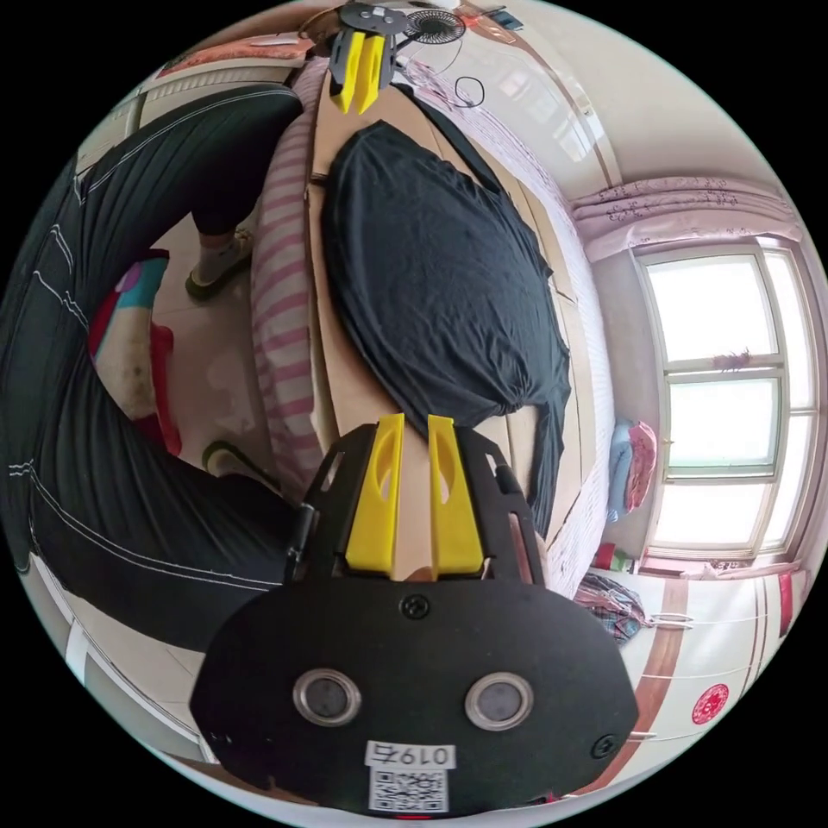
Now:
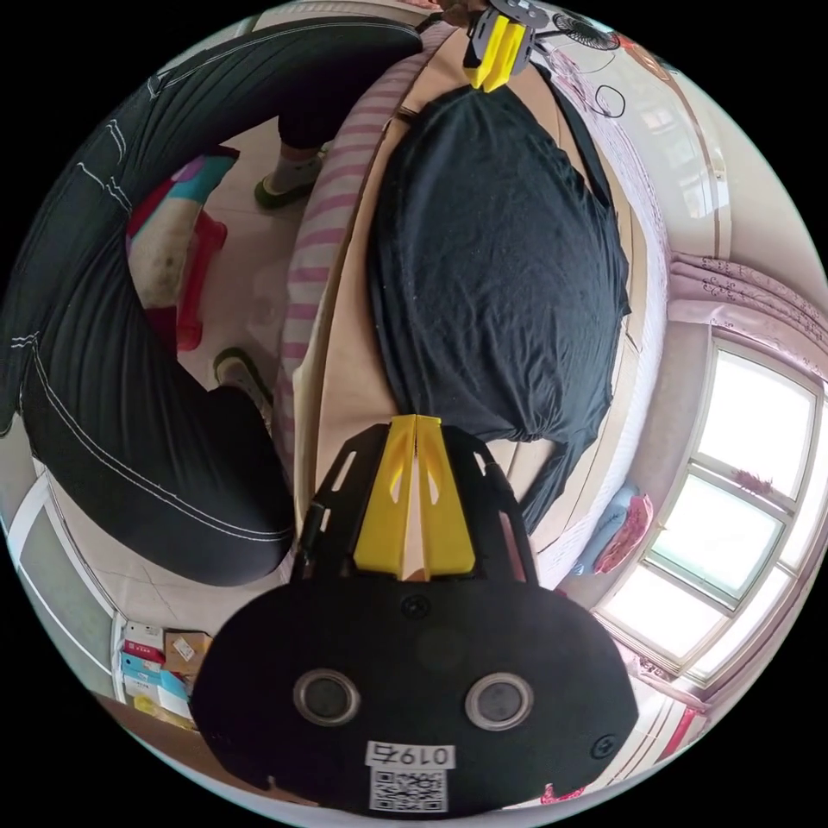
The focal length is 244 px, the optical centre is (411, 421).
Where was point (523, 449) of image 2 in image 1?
[512, 420]
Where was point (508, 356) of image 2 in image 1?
[468, 348]
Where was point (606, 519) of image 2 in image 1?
[616, 459]
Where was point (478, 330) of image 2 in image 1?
[437, 336]
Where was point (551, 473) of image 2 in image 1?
[545, 433]
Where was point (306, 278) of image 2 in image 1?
[282, 343]
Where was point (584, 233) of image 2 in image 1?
[488, 224]
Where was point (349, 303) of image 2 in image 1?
[333, 348]
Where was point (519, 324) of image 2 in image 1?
[467, 320]
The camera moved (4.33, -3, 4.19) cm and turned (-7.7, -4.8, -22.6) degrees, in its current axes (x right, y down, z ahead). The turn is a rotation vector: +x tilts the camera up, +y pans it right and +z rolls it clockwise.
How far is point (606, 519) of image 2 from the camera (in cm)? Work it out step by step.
Match in image 1: (616, 459)
Lens distortion: too large to triangulate
Depth ≈ 177.6 cm
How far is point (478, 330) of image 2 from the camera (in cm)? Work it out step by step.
Match in image 1: (437, 336)
Lens distortion: small
Corrected for the turn = (437, 336) rotated by (7.7, 4.8, 22.6) degrees = (499, 318)
Parallax in x = 499 - 478 = 21 px
Pixels from centre = 499 - 411 = 88 px
Depth = (focal length × move right - pixels from centre × move ahead) / parallax = (244 × 4.33 - 88 × 4.19) / 21 = (1056.52 - 368.72) / 21 = 687.8 / 21 = 32.8 cm
